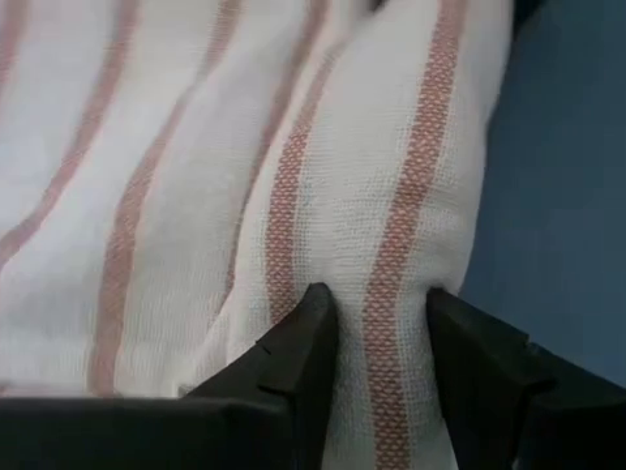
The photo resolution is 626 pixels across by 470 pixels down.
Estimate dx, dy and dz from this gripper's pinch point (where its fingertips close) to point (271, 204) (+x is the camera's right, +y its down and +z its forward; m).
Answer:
(-0.027, -0.028, 0.003)

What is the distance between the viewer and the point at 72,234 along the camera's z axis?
0.141 meters

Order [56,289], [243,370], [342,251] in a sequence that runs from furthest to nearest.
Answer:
[56,289], [342,251], [243,370]

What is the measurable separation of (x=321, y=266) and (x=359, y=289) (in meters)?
0.011

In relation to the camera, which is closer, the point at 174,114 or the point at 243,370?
the point at 243,370

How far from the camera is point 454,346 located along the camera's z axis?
0.080m

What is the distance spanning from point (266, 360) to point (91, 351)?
0.307 ft

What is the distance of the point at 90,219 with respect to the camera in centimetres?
14.1

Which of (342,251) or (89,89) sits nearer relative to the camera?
(342,251)

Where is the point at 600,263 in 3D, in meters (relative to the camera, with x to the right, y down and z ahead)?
(0.087, 0.009, 0.123)

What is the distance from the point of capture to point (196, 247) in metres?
0.132

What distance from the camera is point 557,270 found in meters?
0.123

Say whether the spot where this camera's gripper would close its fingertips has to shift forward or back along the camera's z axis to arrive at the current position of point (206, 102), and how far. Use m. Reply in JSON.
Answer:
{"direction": "forward", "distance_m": 0.034}

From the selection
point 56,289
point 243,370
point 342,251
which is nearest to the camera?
point 243,370

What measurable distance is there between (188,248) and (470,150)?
0.087 metres

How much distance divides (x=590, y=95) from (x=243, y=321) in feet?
0.418

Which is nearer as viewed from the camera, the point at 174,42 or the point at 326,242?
the point at 326,242

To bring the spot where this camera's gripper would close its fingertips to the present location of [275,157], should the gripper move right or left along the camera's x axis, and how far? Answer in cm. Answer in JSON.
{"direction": "left", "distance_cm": 2.6}

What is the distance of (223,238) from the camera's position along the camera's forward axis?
131 mm

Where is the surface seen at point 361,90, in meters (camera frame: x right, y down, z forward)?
(0.013, -0.038, 0.112)

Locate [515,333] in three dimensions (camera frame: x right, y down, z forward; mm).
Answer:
(37, 18, 75)

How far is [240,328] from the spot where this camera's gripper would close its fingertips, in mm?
35

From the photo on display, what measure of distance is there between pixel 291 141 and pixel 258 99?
31 millimetres

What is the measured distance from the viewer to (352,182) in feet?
0.342

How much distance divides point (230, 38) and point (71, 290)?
99mm

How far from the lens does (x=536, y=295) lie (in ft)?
0.401

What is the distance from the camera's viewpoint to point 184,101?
0.148m
